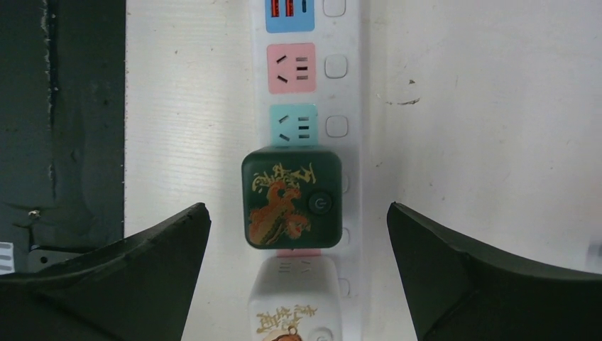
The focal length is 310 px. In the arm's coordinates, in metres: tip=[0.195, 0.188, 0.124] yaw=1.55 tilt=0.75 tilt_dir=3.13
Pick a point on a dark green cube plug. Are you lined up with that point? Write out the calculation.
Dark green cube plug: pixel (291, 174)
Going straight down, the gripper lands at: (300, 201)
Offset right in the image ≈ -0.005 m
Offset up in the image ≈ 0.015 m
Image right, in the arm's axes = (cos(yaw), sin(yaw)) = (cos(1.55), sin(1.55)) = (0.021, 1.000)
Image up, in the arm's axes = (-sin(yaw), cos(yaw)) = (-1.000, 0.021)
Move = offset right × image right + offset up × image up = -0.005 × (0.021, 1.000) + 0.015 × (-1.000, 0.021) = (-0.015, -0.005) m
New position = tip + move = (0.195, 0.188) + (-0.015, -0.005) = (0.180, 0.183) m
Distance to move = √((-0.015)² + (-0.005)²) = 0.016 m
Lined up (within 0.02 m)? 0.016 < 0.02, so yes
